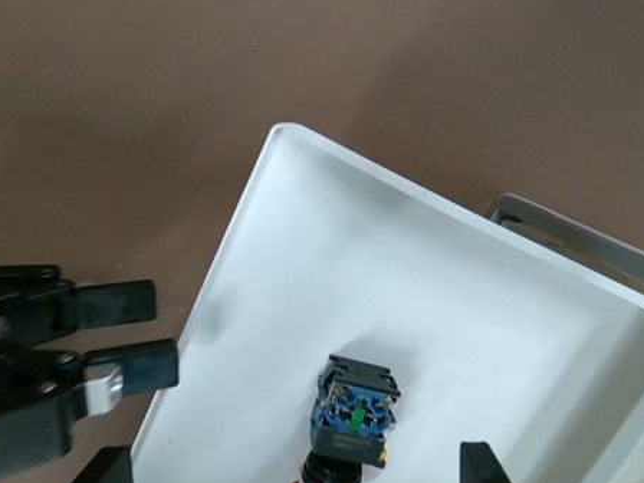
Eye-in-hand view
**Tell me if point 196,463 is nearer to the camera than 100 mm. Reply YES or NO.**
NO

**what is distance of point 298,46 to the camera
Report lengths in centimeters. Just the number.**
37.5

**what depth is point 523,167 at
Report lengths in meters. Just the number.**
0.407

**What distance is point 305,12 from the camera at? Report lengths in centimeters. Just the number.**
36.9

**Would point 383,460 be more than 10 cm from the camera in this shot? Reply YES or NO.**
YES

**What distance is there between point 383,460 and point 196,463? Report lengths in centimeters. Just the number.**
10.2

